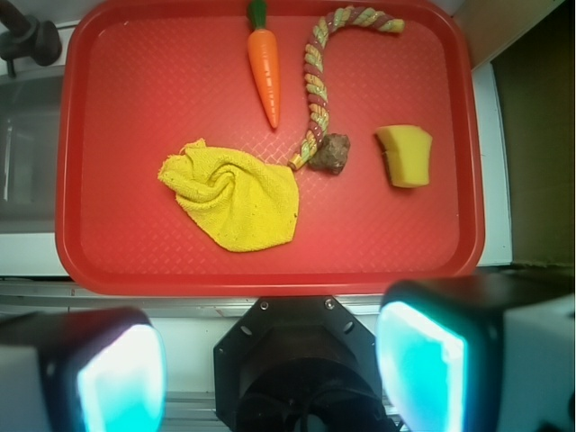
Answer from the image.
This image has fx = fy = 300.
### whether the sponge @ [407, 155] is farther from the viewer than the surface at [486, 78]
no

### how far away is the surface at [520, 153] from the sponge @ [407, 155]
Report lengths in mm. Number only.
133

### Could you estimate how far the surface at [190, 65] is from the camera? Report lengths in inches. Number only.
11.3

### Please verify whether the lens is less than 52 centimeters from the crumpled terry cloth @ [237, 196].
yes

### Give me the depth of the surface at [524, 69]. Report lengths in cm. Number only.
26.0

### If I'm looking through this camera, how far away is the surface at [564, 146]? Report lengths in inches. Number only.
8.9

